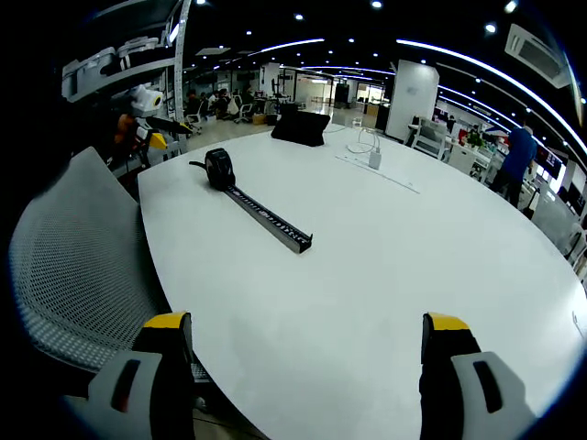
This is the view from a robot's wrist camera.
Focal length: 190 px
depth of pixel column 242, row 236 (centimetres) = 30
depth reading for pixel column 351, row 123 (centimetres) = 477
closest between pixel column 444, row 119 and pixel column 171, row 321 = pixel column 171, row 321
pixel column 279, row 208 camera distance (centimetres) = 36
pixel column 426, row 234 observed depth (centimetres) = 33
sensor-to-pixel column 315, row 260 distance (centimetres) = 27
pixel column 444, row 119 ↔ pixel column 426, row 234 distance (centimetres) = 662
